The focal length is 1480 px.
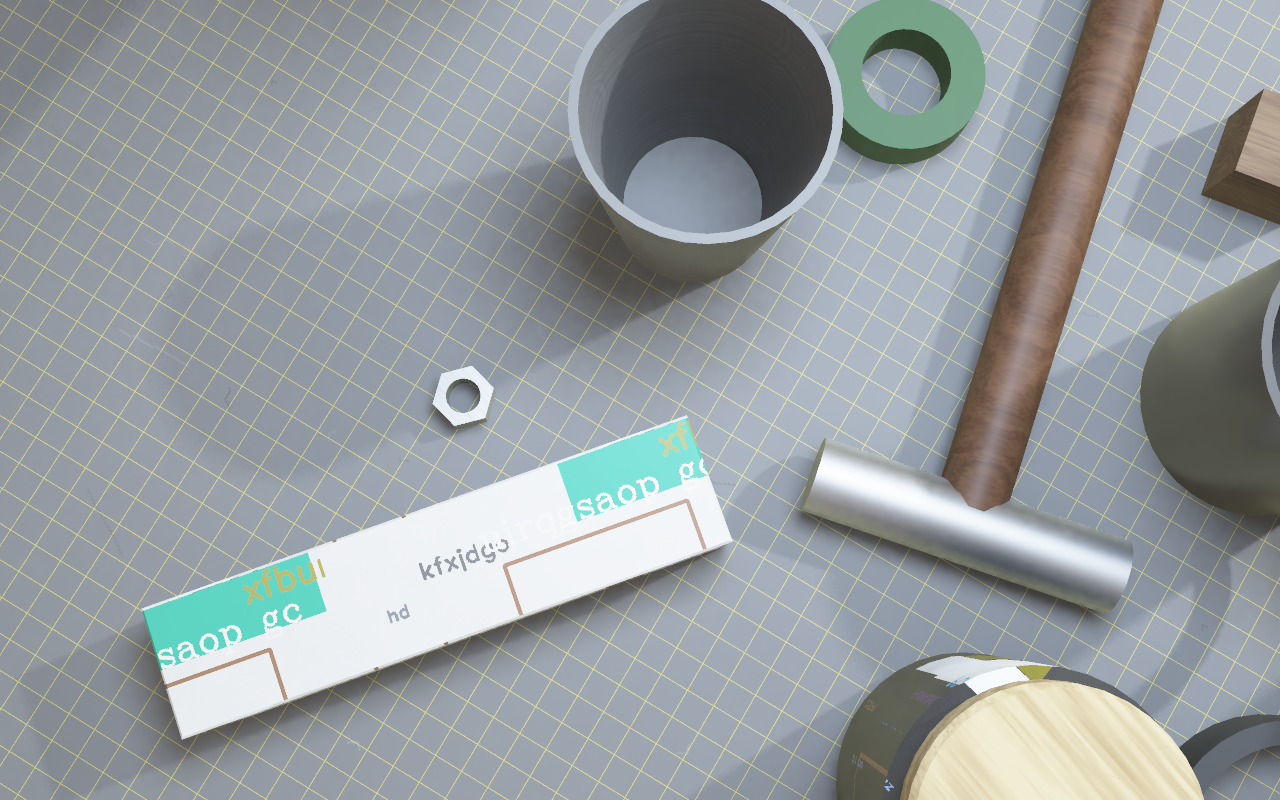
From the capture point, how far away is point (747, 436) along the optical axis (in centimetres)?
52.9

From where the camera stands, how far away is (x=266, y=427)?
52.9 centimetres

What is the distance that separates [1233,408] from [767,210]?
169 mm

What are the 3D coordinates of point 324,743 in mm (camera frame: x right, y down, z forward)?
(-110, 120, 515)

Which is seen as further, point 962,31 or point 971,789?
point 962,31

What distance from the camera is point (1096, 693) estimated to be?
40.0cm

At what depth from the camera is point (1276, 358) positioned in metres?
0.528

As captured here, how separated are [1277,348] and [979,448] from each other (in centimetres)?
12.1

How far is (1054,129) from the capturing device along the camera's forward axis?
0.526m

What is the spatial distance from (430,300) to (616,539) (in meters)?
0.118

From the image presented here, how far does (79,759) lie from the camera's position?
0.514m

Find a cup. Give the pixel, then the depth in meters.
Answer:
(703,127), 0.530 meters

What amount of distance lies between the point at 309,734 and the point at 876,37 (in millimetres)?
318

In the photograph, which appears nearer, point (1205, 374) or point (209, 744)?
point (1205, 374)

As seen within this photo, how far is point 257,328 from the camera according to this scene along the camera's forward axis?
1.751ft

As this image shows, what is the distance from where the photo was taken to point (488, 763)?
51.4 centimetres

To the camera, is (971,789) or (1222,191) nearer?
(971,789)

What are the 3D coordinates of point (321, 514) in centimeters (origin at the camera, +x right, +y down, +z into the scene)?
(-11.3, 4.1, 52.5)

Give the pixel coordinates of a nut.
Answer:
[457, 379]
